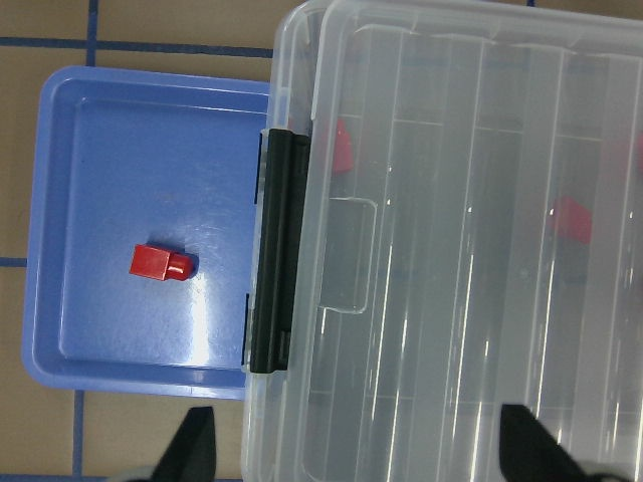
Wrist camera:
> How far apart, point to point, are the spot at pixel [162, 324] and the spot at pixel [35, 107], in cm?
27
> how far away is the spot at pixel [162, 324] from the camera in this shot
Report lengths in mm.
505
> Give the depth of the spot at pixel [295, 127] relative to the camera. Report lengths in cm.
35
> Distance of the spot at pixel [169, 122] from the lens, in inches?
20
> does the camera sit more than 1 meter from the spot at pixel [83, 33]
No.
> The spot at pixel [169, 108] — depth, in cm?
51
